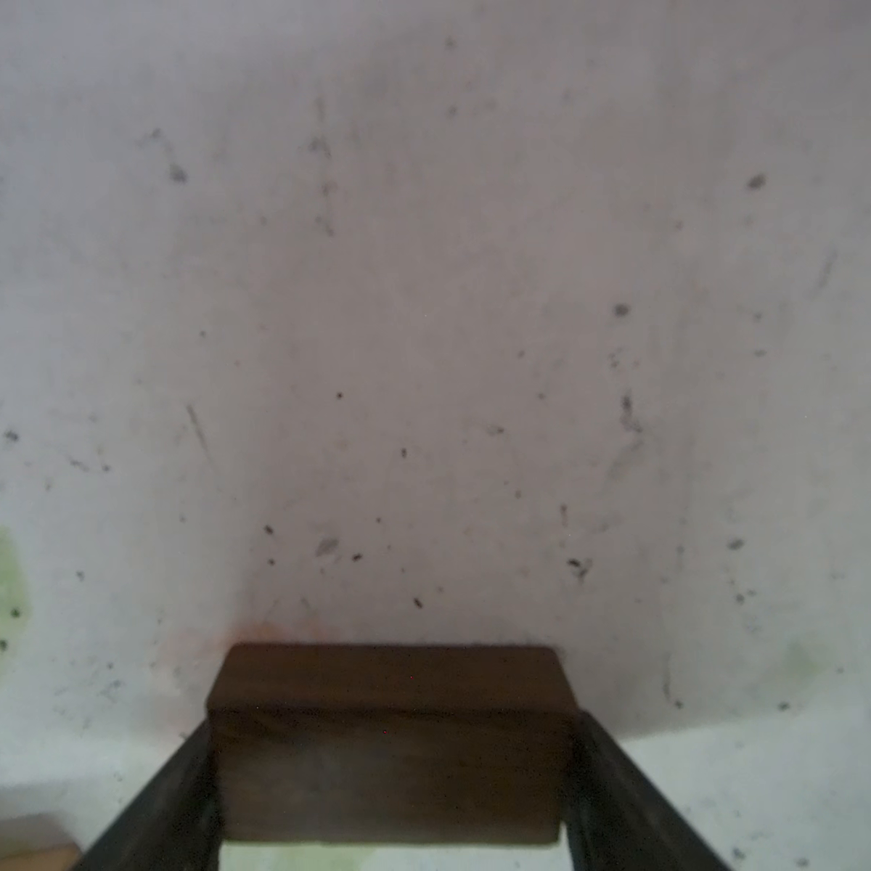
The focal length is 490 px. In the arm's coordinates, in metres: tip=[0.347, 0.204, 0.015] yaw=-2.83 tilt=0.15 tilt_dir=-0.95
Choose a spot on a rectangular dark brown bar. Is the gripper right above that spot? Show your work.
Rectangular dark brown bar: at (369, 745)
Spot straight below the gripper: (391, 742)
Offset right in the image ≈ -0.002 m
Offset up in the image ≈ 0.012 m
Image right, in the arm's axes = (cos(yaw), sin(yaw)) = (cos(-2.83), sin(-2.83)) = (-0.952, -0.307)
Image up, in the arm's axes = (-sin(yaw), cos(yaw)) = (0.307, -0.952)
Move = offset right * image right + offset up * image up = -0.002 * (-0.952, -0.307) + 0.012 * (0.307, -0.952) = (0.006, -0.011) m
Target = tip + move = (0.347, 0.204) + (0.006, -0.011) = (0.353, 0.193) m
Distance to move = sqrt(0.006^2 + (-0.011)^2) = 0.013 m
Lined up (within 0.02 m)? 0.013 < 0.02, so yes
